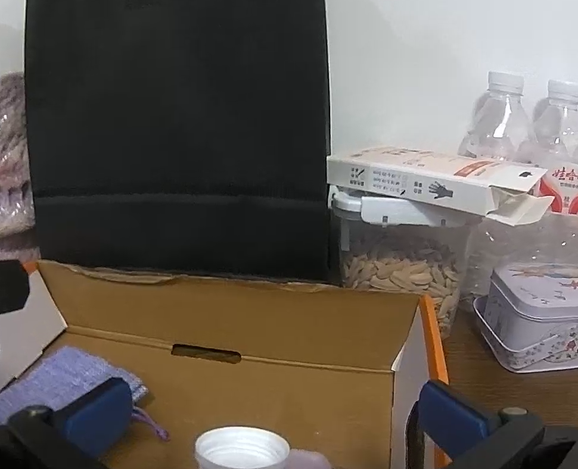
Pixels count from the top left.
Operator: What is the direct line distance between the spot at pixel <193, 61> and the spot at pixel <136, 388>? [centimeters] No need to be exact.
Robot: 22 centimeters.
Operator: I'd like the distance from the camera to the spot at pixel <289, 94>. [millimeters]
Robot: 280 millimeters.
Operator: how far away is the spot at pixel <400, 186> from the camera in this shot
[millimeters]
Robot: 299 millimeters.
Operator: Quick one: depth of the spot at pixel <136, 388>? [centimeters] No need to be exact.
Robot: 26 centimeters.
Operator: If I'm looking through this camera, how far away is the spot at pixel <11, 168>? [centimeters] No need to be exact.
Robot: 34 centimeters.
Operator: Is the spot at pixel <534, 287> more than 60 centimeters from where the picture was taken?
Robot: No.
